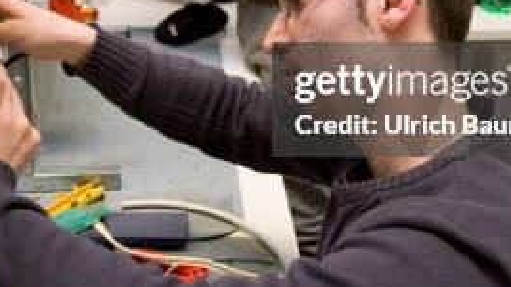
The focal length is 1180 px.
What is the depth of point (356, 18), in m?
1.406
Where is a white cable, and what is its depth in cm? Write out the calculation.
Pixel: (213, 215)
Edge pixels: (131, 199), (295, 257)
Size in the image = √((295 - 131)² + (257 - 199)²) = 174 px
True size ≈ 23.0 cm
Distance = focal length × true size / size in the image = 1180 × 23.0 / 174 = 156.0 cm
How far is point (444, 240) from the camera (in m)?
1.196
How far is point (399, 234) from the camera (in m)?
1.215
